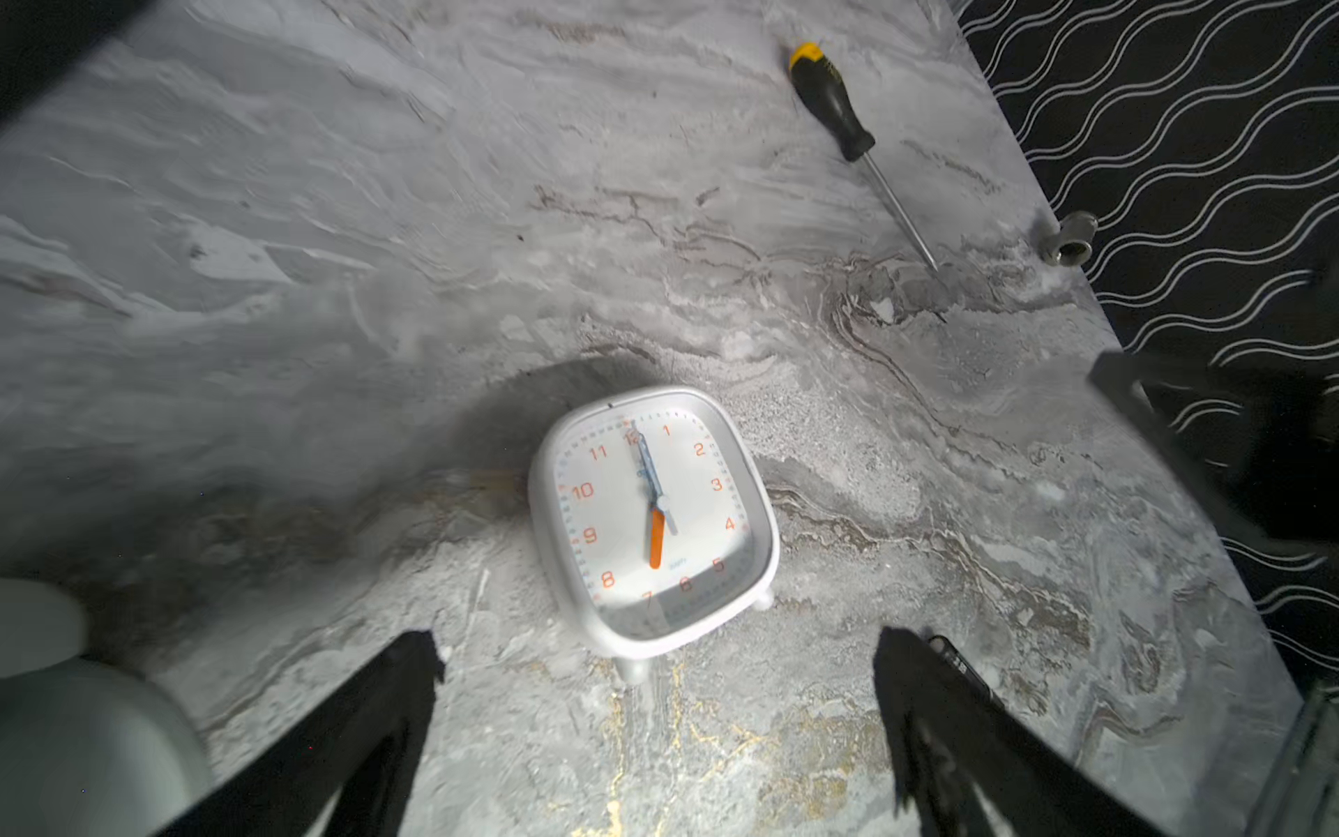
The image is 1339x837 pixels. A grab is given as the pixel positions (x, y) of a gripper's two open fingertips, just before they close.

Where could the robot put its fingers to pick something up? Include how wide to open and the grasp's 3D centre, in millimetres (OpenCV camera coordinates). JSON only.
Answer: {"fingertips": [[836, 171], [880, 156]], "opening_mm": 58, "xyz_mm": [152, -166, 356]}

